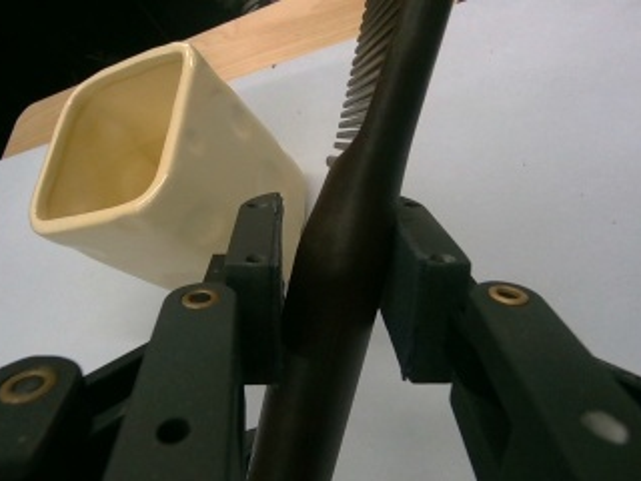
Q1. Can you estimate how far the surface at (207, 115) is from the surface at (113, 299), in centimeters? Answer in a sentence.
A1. The 3D distance between the surface at (113, 299) and the surface at (207, 115) comes to 18.5 cm.

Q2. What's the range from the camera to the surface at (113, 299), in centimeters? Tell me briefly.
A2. The surface at (113, 299) sits 29.8 cm from the camera.

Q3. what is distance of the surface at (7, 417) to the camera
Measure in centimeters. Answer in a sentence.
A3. The distance between the camera and the surface at (7, 417) comes out to 5.1 cm.

